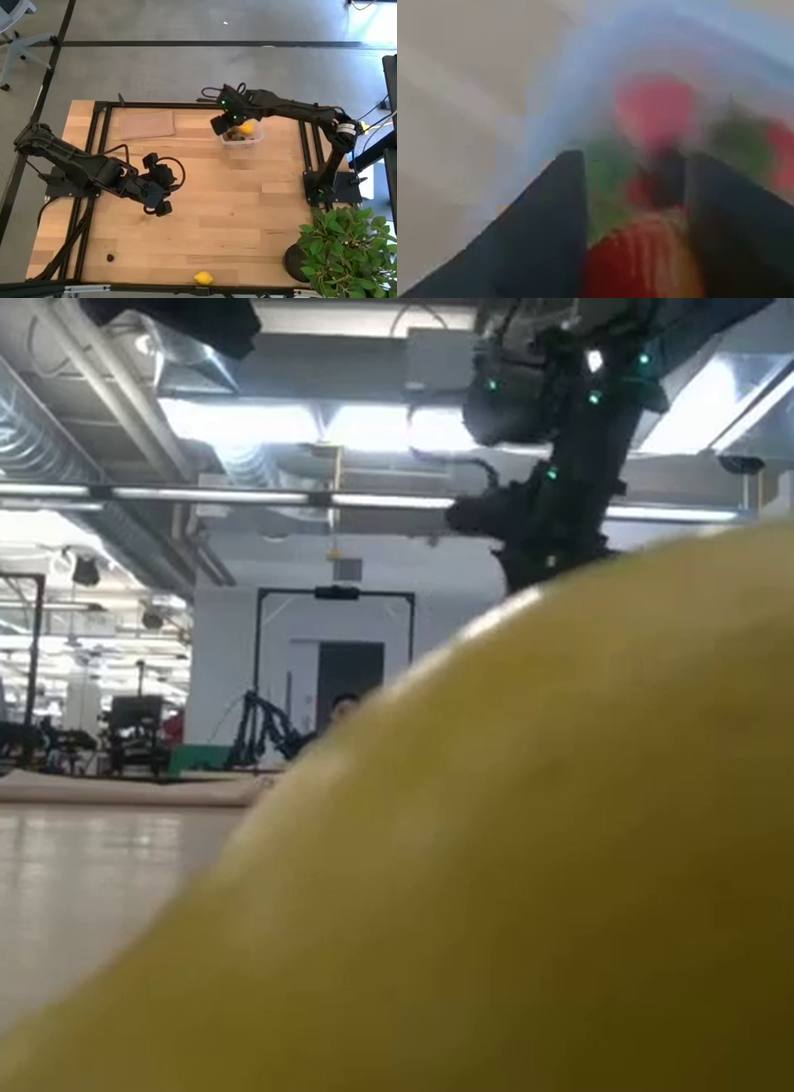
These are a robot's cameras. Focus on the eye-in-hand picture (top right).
Input: Report the depth difference of the point at column 509, row 140 with respect to the point at column 793, row 212. In centimeters, please. Digits only.
Output: 16.2
Input: Depth estimate for the point at column 754, row 16, please. In centimeters, please. Digits only.
Output: 23.9
Input: Given the point at column 509, row 274 and the point at column 409, row 71, return the one closer to the camera.
Output: point at column 509, row 274
Input: If I'm looking through this camera, how far away is the point at column 701, row 263? In centimeters, please. Digits only.
Output: 9.5
Input: Find the depth of the point at column 757, row 54. In centimeters, please. Digits only.
Output: 23.9
Input: How far does the point at column 409, row 71 sit from the point at column 509, row 274? In centimeters, please. Digits only.
Output: 19.5
Input: Tell me how far it is between the point at column 701, row 263 and the point at column 509, row 140. In centimeters, please. Digits only.
Output: 15.8
